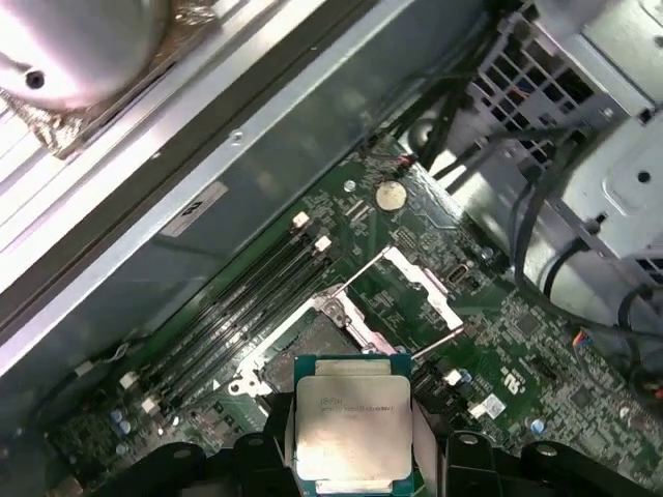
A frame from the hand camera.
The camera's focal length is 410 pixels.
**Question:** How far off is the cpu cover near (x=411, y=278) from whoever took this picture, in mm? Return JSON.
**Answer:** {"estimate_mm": 264}

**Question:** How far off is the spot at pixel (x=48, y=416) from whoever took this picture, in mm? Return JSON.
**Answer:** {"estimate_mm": 236}

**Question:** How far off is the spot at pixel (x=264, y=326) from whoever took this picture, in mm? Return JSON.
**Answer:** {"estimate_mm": 269}

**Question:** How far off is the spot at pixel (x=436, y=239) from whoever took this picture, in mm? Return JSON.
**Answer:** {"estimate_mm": 272}

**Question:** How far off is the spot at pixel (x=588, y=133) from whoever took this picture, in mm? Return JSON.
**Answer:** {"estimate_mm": 215}

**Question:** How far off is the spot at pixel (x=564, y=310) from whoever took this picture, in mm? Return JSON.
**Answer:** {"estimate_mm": 260}

